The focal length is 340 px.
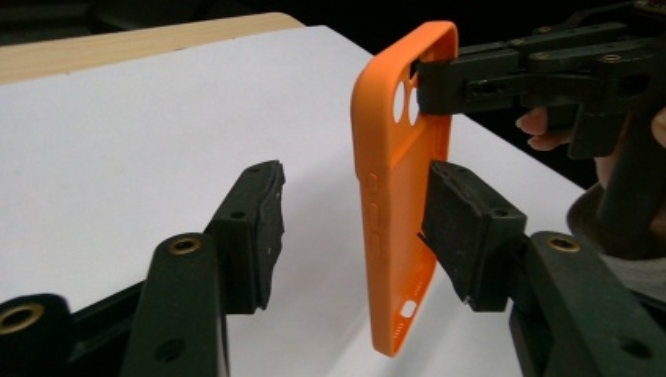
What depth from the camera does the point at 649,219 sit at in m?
0.18

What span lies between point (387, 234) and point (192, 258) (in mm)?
73

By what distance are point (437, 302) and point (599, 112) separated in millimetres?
191

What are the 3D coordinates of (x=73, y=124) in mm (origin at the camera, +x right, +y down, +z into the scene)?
(-225, -56, 293)

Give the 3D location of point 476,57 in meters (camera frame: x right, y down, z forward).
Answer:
(0.059, -0.054, 0.140)

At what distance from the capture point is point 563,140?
0.19 m

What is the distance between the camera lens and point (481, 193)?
87 mm

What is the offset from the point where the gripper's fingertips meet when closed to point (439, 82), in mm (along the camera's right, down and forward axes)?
(35, -47, 33)

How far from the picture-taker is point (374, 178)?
4.49 inches

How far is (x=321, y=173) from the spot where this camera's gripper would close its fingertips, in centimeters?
22.7

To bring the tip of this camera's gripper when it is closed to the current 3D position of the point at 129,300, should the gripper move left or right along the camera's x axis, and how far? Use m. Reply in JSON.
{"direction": "left", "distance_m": 0.052}

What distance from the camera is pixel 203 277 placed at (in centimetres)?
6.4

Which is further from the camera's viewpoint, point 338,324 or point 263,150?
point 263,150

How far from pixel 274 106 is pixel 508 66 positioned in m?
0.29

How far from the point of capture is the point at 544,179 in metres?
0.44

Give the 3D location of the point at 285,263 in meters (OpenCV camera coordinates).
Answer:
(-0.036, 0.057, 0.261)

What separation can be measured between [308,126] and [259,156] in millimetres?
78

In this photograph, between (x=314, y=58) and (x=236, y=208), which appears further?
(x=314, y=58)

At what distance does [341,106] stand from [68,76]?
287 mm

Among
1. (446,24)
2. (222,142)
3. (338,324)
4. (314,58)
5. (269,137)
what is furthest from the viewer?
(314,58)

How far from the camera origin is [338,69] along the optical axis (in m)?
0.49

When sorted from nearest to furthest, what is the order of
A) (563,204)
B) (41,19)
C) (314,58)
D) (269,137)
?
(269,137)
(563,204)
(314,58)
(41,19)

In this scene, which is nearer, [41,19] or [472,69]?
[472,69]

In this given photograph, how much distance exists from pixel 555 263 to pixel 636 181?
0.498ft

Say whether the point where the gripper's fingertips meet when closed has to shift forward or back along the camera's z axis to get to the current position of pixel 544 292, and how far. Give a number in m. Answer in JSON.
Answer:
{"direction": "back", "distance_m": 0.048}

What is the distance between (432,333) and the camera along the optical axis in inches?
10.05

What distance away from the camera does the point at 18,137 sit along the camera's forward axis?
0.27 meters
